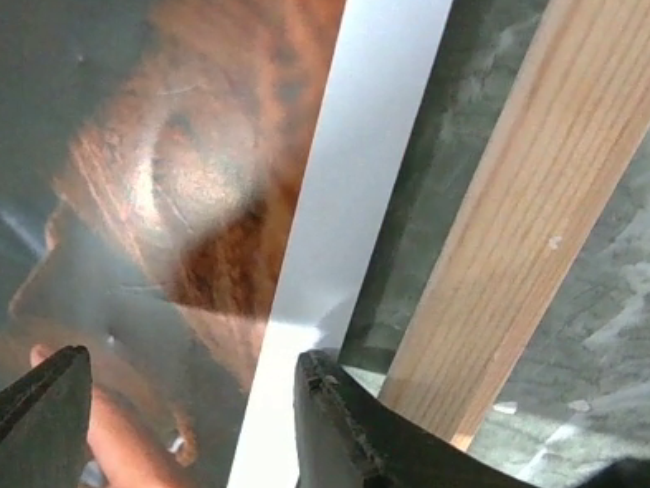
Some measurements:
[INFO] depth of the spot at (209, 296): 0.16 m
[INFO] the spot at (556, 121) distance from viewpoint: 0.12 m
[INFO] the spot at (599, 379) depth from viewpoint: 0.14 m
